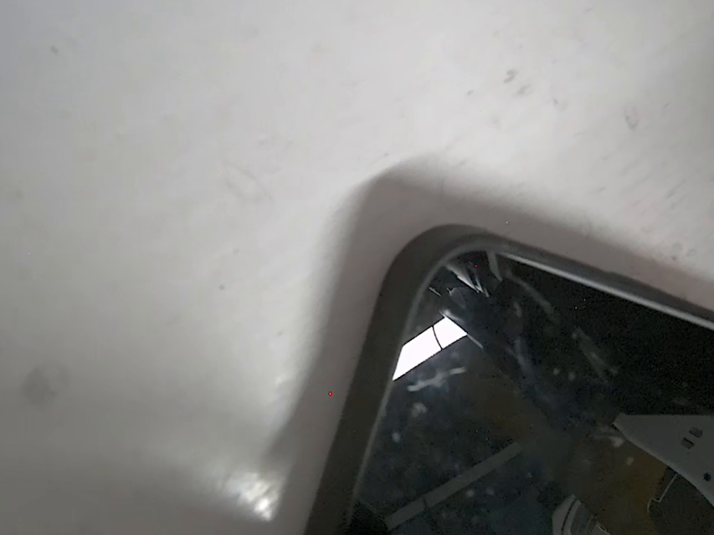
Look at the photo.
depth check: pixel (x=685, y=169) vs the black phone case near (x=353, y=415), which is farther
Pixel (x=685, y=169).
For pixel (x=698, y=12) and pixel (x=226, y=427), whose distance to the camera is larger?
Pixel (x=698, y=12).
What's the z-distance of pixel (x=316, y=483) from the camera?
About 97 mm.
From the camera, how far is pixel (x=466, y=196)?
About 98 mm.
Quick one: depth of pixel (x=35, y=530)?
About 76 mm.
Give me the range from the camera to pixel (x=228, y=395).
About 86 mm.
